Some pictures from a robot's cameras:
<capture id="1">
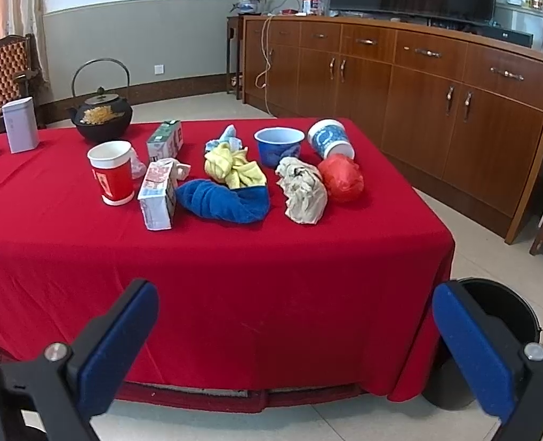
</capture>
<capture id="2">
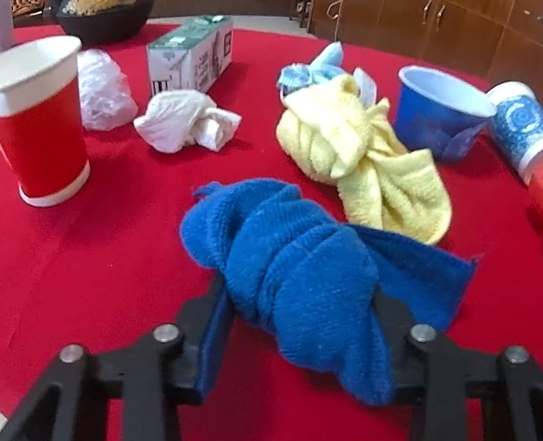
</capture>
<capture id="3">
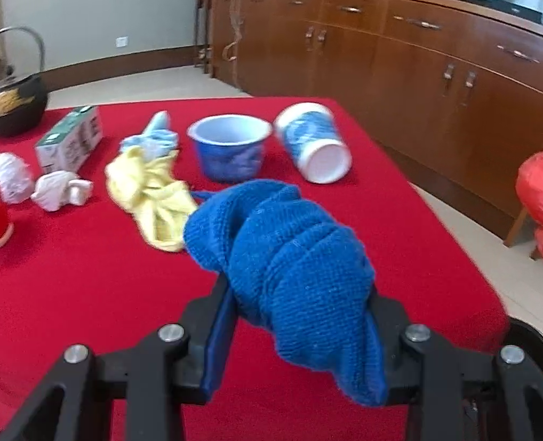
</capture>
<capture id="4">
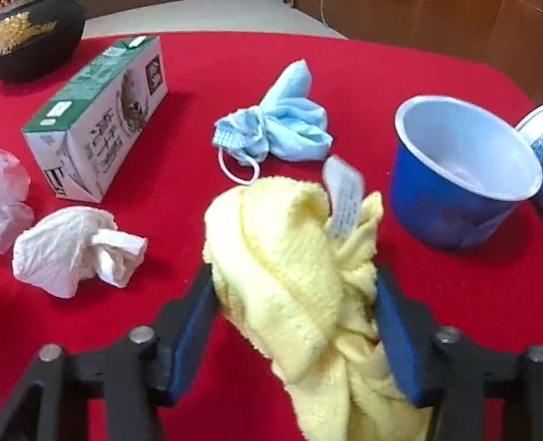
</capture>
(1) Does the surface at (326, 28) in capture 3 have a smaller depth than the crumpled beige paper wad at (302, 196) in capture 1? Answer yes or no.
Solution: No
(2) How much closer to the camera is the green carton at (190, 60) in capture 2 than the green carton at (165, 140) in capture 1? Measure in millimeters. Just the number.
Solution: 324
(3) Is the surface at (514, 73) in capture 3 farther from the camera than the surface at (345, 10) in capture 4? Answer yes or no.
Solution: No
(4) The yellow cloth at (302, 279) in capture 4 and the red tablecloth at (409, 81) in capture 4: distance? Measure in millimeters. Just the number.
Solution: 272
